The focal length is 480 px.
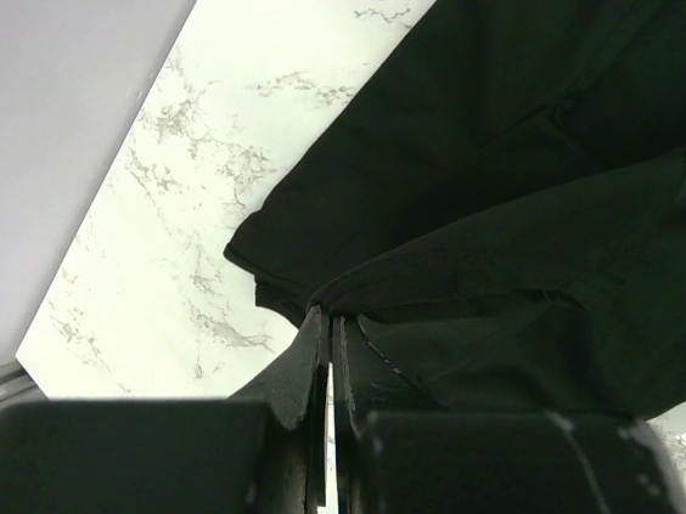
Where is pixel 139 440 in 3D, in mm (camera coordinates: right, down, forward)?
(-14, 12, 32)

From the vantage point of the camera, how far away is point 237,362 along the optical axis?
357mm

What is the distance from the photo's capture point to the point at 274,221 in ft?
0.999

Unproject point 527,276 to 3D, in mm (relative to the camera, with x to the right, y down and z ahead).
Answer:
(87, 9, 226)

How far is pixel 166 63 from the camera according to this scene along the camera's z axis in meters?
0.326

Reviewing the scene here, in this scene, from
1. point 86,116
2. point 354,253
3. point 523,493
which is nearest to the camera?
point 523,493

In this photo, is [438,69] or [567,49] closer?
[567,49]

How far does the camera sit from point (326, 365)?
3.90 inches

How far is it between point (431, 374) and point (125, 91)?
0.277 m

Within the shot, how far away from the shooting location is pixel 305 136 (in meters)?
0.295

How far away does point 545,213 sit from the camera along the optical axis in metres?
0.216

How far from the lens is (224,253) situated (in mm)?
318

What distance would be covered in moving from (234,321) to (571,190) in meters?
0.240

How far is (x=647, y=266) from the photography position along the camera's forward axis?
0.224m

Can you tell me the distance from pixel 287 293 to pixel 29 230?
21.4 centimetres

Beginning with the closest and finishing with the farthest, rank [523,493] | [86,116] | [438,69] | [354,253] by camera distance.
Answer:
[523,493], [438,69], [354,253], [86,116]

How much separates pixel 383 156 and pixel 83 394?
367 millimetres

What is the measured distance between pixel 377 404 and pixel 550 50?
218 millimetres

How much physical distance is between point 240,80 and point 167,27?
0.208 ft

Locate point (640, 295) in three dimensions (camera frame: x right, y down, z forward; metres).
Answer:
(0.142, 0.019, 0.227)

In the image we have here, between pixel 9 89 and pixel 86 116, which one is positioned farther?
pixel 86 116

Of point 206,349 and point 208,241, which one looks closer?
point 208,241

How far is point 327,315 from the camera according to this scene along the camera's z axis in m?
0.137
